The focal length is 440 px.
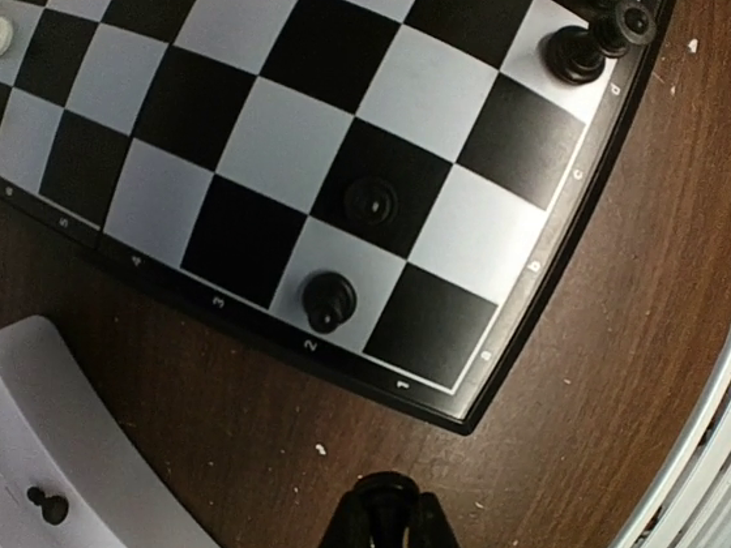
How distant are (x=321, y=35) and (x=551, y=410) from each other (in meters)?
0.15

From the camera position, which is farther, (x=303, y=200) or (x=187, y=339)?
(x=187, y=339)

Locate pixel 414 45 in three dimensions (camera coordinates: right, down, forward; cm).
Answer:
(1.4, -6.6, 11.5)

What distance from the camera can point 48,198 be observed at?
126 mm

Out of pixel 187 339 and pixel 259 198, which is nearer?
pixel 259 198

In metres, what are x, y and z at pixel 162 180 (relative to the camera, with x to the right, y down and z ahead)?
(-0.063, -0.029, 0.124)

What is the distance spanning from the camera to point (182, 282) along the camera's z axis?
0.13m

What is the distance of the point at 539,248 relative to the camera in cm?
12.5

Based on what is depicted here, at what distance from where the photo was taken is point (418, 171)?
122mm

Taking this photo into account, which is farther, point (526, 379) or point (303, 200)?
point (526, 379)

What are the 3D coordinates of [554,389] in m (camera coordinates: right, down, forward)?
(0.071, 0.044, 0.152)

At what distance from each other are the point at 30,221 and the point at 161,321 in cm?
6.3

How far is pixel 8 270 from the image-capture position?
14.8 centimetres

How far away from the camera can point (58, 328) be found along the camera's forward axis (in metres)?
0.15

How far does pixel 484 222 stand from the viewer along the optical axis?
0.12 m

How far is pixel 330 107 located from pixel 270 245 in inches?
1.72

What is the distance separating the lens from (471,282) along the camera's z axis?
0.420ft

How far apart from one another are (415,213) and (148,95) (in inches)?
3.60

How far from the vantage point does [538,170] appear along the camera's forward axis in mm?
121

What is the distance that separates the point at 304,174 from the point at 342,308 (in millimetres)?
40

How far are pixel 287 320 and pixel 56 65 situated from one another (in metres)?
0.12
